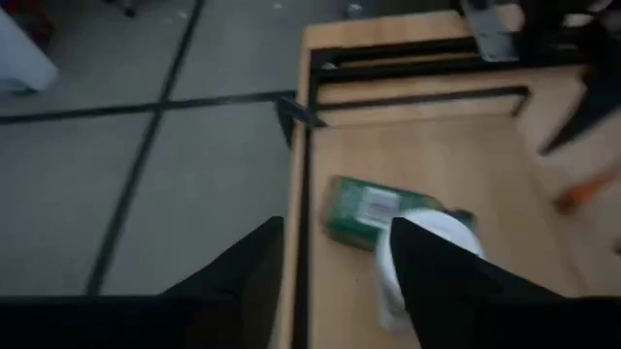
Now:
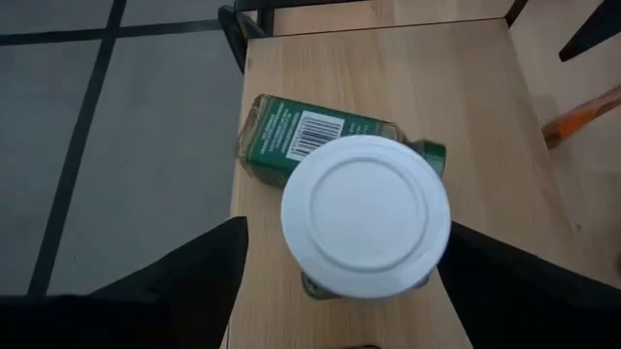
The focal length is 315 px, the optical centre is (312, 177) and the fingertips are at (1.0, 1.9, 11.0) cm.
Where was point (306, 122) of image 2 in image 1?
[371, 196]
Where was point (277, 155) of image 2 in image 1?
[350, 219]
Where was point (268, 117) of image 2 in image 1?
[341, 192]
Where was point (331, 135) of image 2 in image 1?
[389, 205]
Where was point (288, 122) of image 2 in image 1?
[358, 196]
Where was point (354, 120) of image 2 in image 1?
[406, 195]
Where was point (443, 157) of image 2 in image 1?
[475, 222]
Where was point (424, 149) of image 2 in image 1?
[460, 217]
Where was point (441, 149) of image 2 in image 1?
[471, 216]
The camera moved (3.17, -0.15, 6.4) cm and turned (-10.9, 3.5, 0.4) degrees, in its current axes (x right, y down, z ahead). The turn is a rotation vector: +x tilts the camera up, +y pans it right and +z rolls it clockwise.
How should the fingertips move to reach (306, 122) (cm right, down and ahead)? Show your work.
Same point in image 1: (371, 196)
Lens distortion: small
Corrected for the turn = (371, 196) rotated by (10.9, -3.5, -0.4) degrees = (351, 136)
Shift in x = 351 - 306 = 45 px
Pixels from centre = 351 - 312 = 39 px
Depth = (focal length * move right - pixels from centre * move ahead) / shift = (315 * 3.17 - 39 * 6.4) / 45 = (998.55 - 249.6) / 45 = 748.95 / 45 = 16.6 cm
Right of the camera = (x - centre x) * depth / focal length = (306 - 312) * 16.6 / 315 = -0.3 cm
Down from the camera = (y - centre y) * depth / focal length = (122 - 177) * 16.6 / 315 = -2.9 cm
Offset = (right, down, depth) - fingertips = (-0.3, -2.9, 16.6) - (1.0, 1.9, 11.0) = (-1.3, -4.8, 5.6) cm
Between the fingers? no
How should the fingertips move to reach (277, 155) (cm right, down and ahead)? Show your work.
Same point in image 1: (350, 219)
Lens distortion: small
Corrected for the turn = (350, 219) rotated by (10.9, -3.5, -0.4) degrees = (330, 159)
Shift in x = 330 - 277 = 53 px
Pixels from centre = 330 - 312 = 18 px
Depth = (focal length * move right - pixels from centre * move ahead) / shift = (315 * 3.17 - 18 * 6.4) / 53 = (998.55 - 115.2) / 53 = 883.35 / 53 = 16.7 cm
Right of the camera = (x - centre x) * depth / focal length = (277 - 312) * 16.7 / 315 = -1.9 cm
Down from the camera = (y - centre y) * depth / focal length = (155 - 177) * 16.7 / 315 = -1.2 cm
Offset = (right, down, depth) - fingertips = (-1.9, -1.2, 16.7) - (1.0, 1.9, 11.0) = (-2.9, -3.1, 5.7) cm
Between the fingers? no
